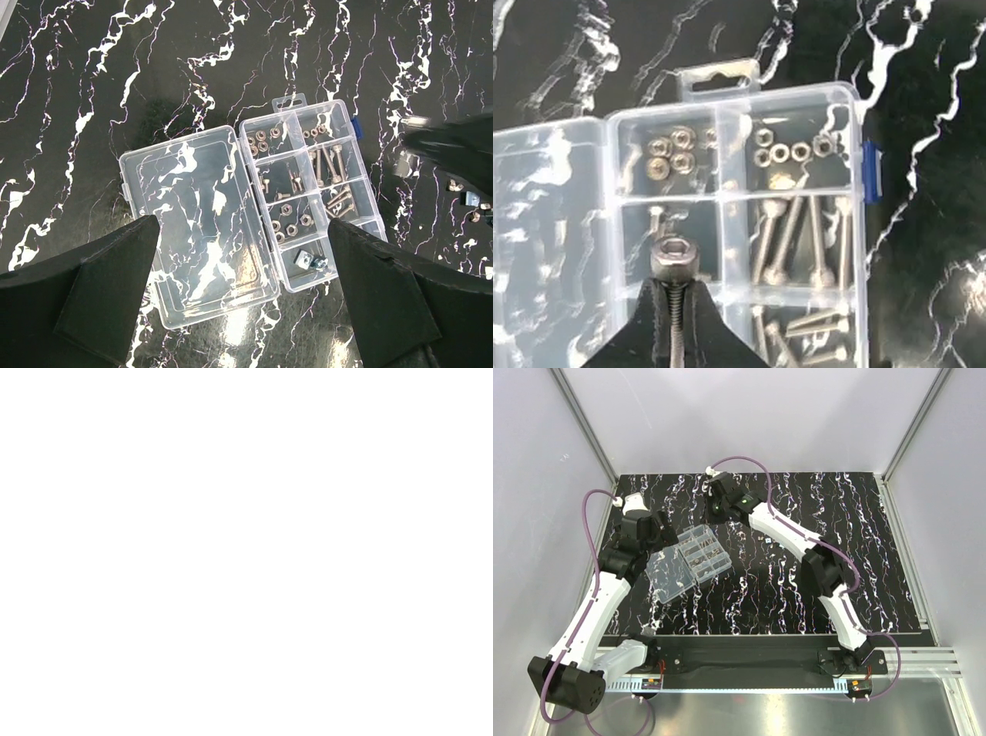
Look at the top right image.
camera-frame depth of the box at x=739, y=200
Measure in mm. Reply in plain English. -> Looking through the camera, the box at x=739, y=200 is about 289 mm away.
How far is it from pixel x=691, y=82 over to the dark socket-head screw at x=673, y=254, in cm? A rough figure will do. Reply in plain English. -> The segment joining pixel x=691, y=82 and the dark socket-head screw at x=673, y=254 has a length of 19 cm.
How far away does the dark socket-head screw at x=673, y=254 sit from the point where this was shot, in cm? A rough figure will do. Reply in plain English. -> Relative to the camera, the dark socket-head screw at x=673, y=254 sits at a depth of 14 cm.
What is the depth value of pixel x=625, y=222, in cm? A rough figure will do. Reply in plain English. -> The distance from the camera to pixel x=625, y=222 is 32 cm.
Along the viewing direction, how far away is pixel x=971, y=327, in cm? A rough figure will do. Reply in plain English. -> The estimated depth of pixel x=971, y=327 from the camera is 26 cm.
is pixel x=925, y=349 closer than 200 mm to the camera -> No
